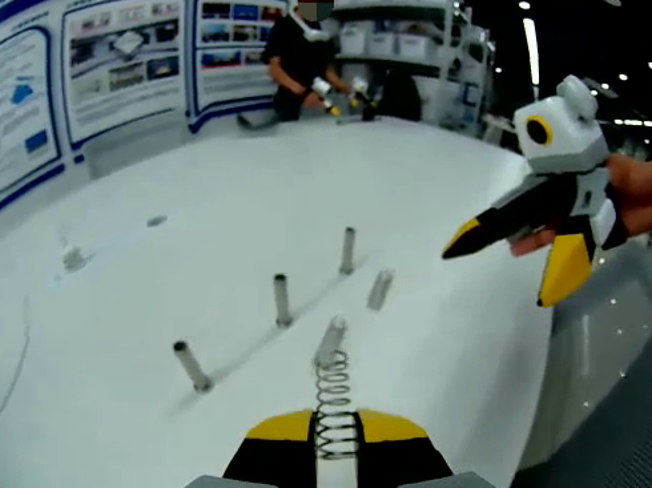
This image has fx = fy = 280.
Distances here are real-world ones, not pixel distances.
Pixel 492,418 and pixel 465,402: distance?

About 1.3 inches apart.

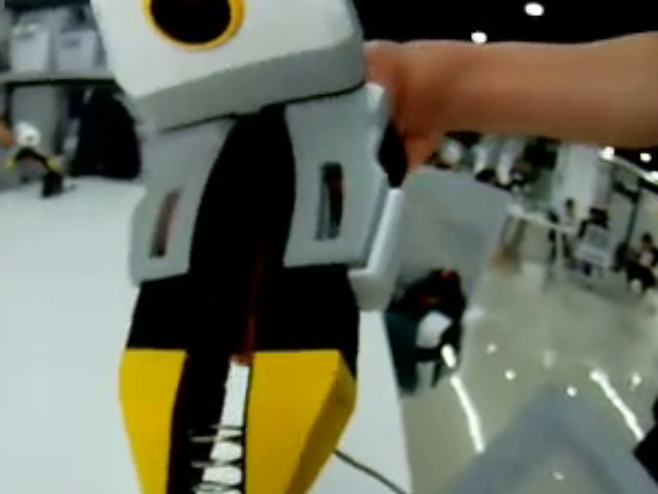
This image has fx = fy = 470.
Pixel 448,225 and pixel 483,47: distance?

About 45.6 inches apart.

